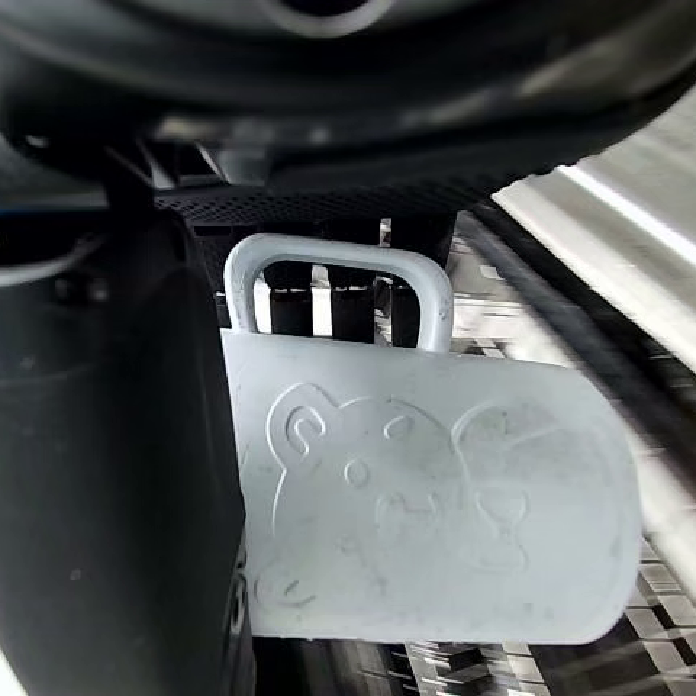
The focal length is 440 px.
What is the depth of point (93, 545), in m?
0.048
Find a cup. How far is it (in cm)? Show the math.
Pixel: (428, 502)
Opposite edges: (430, 642), (434, 262)
Span in pixels = √((434 − 430)² + (642 − 262)²) = 380 px
True span ≈ 8.4 cm
Depth = focal length × true span ÷ span in pixels = 440 × 8.4 ÷ 380 = 9.7 cm
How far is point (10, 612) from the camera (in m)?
0.048
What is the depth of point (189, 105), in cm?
4.6
